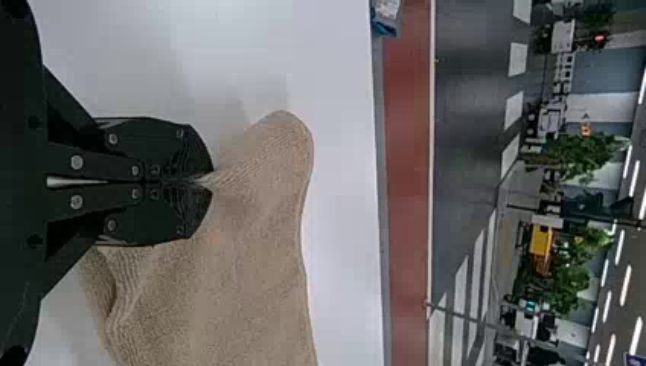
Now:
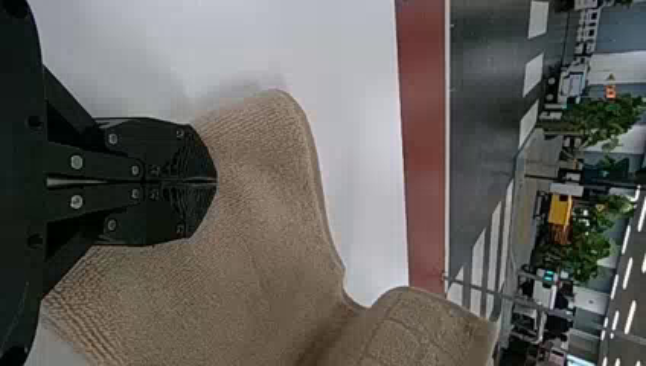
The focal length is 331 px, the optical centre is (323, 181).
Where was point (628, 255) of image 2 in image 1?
[607, 288]
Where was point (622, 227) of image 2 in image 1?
[600, 260]
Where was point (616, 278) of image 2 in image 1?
[596, 311]
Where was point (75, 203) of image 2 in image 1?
on the gripper
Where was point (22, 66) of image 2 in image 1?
on the gripper
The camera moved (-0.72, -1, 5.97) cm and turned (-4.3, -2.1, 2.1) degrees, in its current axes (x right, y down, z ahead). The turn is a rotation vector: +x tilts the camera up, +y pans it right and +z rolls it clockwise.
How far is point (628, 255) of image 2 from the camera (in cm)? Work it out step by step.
Same point in image 1: (607, 288)
Lens distortion: small
Without the rotation = (607, 288) rotated by (4.3, 2.1, -2.1) degrees = (626, 253)
Shift in x = 626 - 628 = -2 px, too small to triangulate
Estimated depth ~ 673.2 cm
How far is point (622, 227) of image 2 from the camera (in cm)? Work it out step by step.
Same point in image 1: (600, 260)
Lens distortion: small
Without the rotation = (600, 260) rotated by (4.3, 2.1, -2.1) degrees = (619, 226)
Shift in x = 619 - 622 = -3 px, too small to triangulate
Estimated depth ~ 675.9 cm
